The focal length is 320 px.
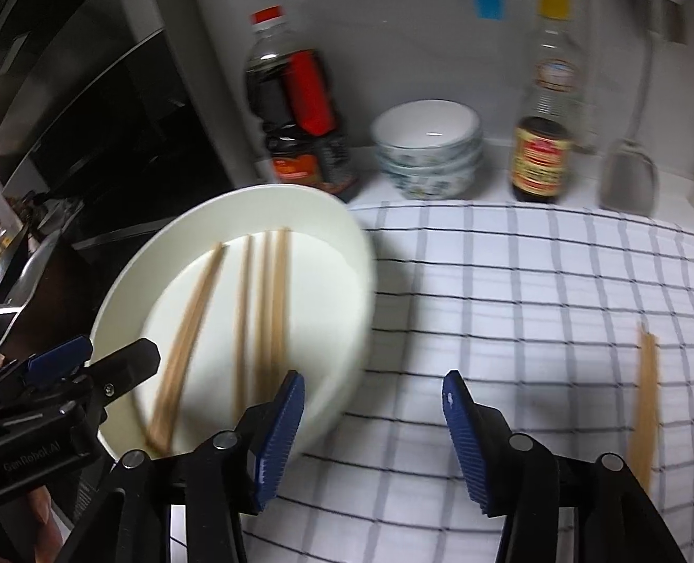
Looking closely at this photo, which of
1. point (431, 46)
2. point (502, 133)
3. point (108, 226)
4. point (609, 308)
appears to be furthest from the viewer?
point (108, 226)

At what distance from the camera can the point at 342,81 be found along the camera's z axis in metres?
0.363

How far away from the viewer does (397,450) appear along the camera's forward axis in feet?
0.686

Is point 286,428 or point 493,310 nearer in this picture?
point 286,428

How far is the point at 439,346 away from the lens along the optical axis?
0.255 meters

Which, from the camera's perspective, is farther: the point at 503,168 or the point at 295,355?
the point at 503,168

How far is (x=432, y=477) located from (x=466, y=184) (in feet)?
0.967

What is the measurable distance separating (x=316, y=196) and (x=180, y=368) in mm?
205

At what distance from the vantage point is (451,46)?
0.293 metres

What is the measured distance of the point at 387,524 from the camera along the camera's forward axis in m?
0.175

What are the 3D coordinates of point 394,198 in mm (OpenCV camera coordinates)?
(58, -103, 388)

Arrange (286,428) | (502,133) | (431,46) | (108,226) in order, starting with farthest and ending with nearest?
(108,226) → (502,133) → (431,46) → (286,428)

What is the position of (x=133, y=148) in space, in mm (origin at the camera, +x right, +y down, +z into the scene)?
(-331, -209, 387)

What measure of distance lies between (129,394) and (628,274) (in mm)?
538

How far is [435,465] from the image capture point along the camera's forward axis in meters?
0.196

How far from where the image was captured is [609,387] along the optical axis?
0.623ft

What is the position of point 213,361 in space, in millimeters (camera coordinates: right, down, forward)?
(-121, 70, 268)

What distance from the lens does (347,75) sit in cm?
35.5

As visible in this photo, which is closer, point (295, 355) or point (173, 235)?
point (295, 355)

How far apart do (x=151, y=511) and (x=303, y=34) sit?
0.448 meters

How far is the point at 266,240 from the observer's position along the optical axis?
1.147 ft

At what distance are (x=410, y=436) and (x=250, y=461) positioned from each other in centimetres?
17.4

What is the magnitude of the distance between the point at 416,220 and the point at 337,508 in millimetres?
283
